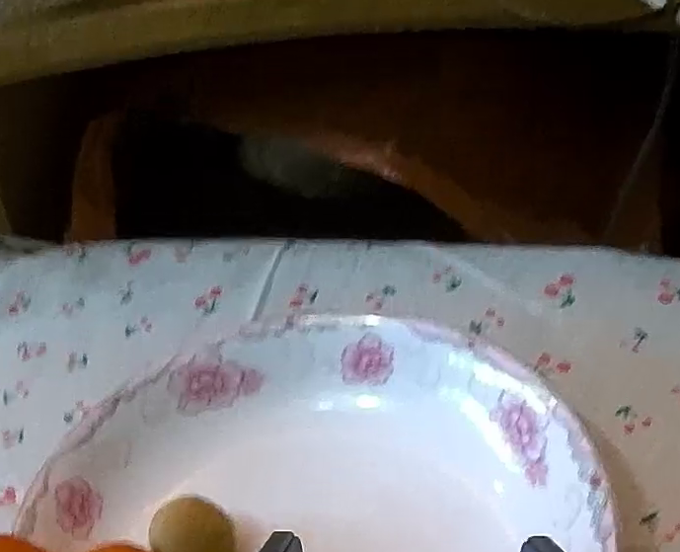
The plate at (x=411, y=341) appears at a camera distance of 24.6 centimetres.
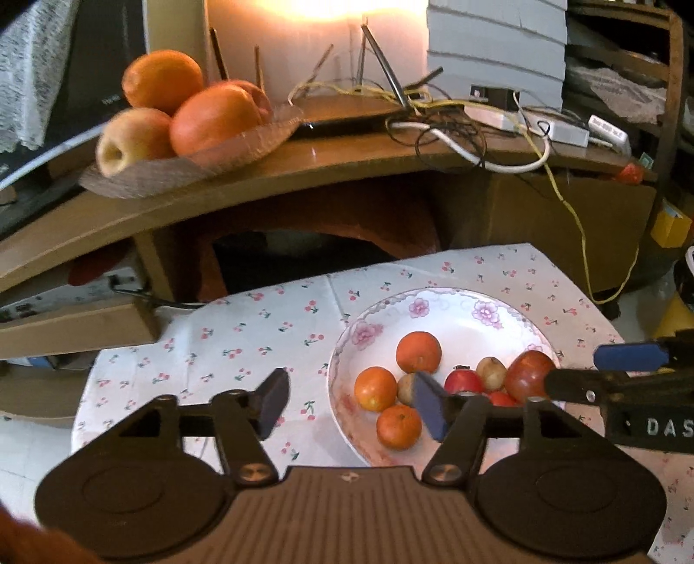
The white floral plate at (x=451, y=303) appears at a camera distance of 28.1 centimetres.
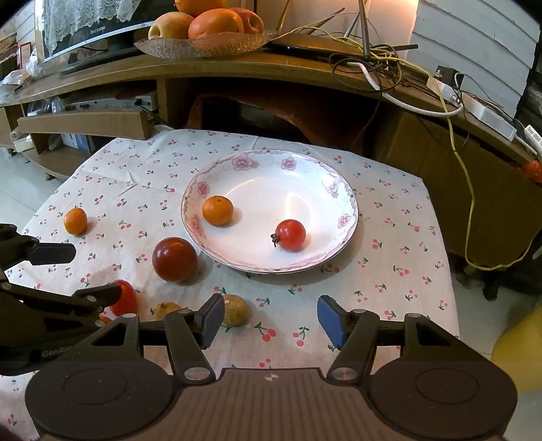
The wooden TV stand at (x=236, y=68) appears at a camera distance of 29.7 centimetres.
